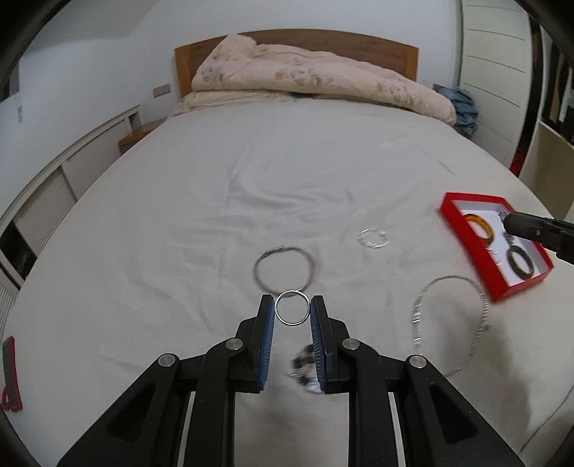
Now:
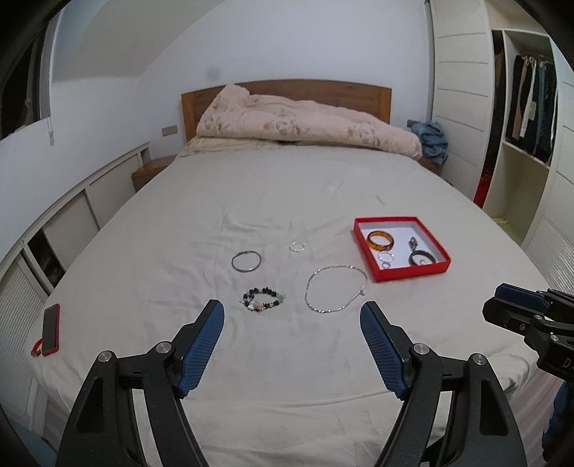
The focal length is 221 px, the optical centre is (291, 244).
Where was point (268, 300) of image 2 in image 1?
hidden
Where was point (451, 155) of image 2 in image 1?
[481, 126]
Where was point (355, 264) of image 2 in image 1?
[465, 272]
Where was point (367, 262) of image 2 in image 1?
[476, 266]
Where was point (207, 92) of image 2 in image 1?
[205, 44]
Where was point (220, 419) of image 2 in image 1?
out of view
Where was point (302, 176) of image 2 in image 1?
[338, 129]
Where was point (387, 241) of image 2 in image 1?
[485, 232]
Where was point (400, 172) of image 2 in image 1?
[446, 137]
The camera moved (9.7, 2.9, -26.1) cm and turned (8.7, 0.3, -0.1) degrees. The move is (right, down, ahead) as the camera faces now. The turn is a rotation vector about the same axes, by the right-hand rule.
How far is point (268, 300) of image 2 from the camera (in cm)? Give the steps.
In image 1: hidden, so can't triangulate
Estimated depth ≈ 41.8 cm
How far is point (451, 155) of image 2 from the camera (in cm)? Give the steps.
In image 1: (481, 126)
Lens distortion: too large to triangulate
Estimated depth ≈ 146.3 cm
